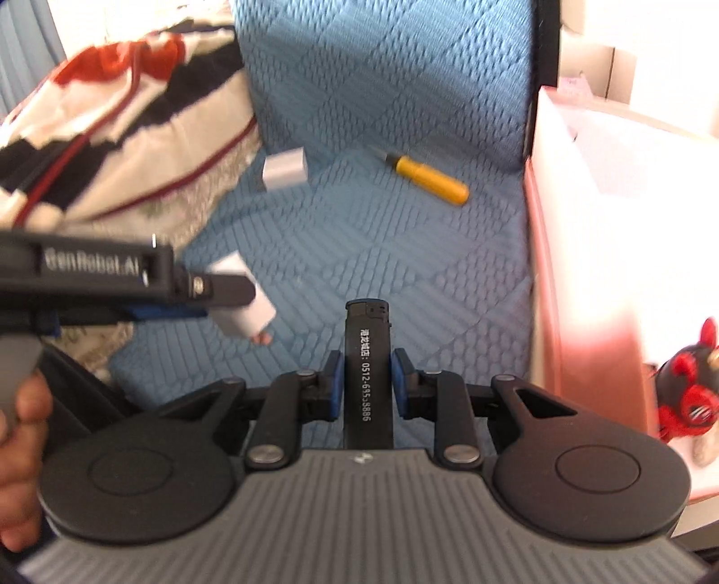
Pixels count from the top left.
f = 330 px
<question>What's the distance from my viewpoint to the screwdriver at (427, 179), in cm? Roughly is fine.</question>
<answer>~35 cm</answer>
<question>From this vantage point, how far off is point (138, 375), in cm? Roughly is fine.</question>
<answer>~25 cm</answer>
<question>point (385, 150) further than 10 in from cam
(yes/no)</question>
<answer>yes</answer>
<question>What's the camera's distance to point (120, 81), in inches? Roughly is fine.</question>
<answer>~10 in</answer>
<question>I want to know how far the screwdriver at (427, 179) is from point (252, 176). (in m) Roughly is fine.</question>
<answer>~0.23 m</answer>
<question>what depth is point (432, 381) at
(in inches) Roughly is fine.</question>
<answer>~4 in</answer>
